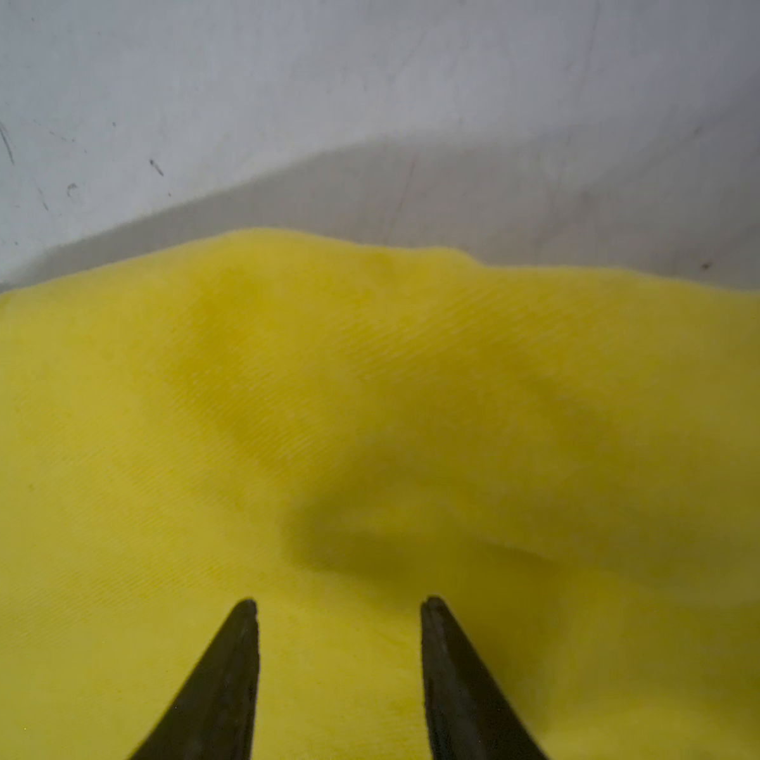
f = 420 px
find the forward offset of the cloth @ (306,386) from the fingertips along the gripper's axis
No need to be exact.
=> About 0.02 meters along the axis.
